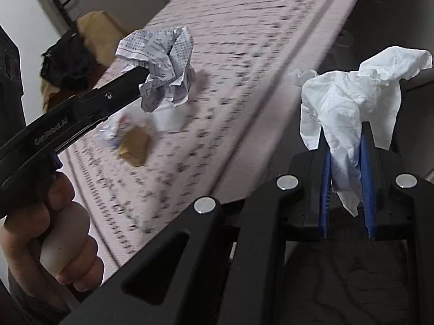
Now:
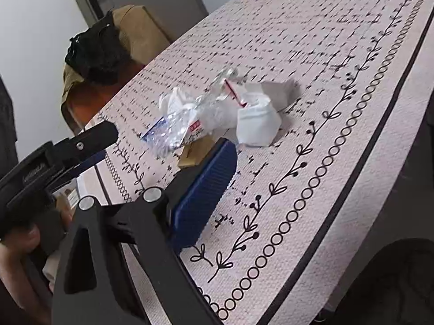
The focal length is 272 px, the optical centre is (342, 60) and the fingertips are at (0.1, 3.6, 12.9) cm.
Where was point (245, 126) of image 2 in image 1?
[159, 116]
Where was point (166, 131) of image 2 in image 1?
[105, 127]
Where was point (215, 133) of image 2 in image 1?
[142, 125]
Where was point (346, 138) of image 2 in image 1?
[233, 122]
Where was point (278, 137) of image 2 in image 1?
[187, 123]
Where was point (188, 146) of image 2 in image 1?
[124, 138]
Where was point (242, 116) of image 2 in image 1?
[156, 109]
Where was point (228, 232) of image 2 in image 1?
[151, 205]
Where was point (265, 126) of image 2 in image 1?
[174, 115]
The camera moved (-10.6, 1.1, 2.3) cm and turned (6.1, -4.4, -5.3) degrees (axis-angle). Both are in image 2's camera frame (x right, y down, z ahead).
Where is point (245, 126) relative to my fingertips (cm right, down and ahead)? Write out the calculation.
Same point in image 1: (159, 116)
Lens distortion: too large to triangulate
Estimated depth ≈ 24.8 cm
Right of the camera ≈ -9.6 cm
Down from the camera ≈ 6.4 cm
From the fingertips = (right, down, depth) - fingertips = (-9.6, 6.4, 24.8) - (0.1, 3.6, 12.9) = (-9.7, 2.8, 11.9) cm
Between the fingers? no
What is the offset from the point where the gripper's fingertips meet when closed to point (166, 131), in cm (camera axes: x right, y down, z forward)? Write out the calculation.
Same point in image 1: (105, 127)
Lens distortion: too large to triangulate
Estimated depth ≈ 22.2 cm
Right of the camera ≈ -17.6 cm
Down from the camera ≈ 7.1 cm
From the fingertips = (right, down, depth) - fingertips = (-17.6, 7.1, 22.2) - (0.1, 3.6, 12.9) = (-17.7, 3.5, 9.3) cm
Between the fingers? no
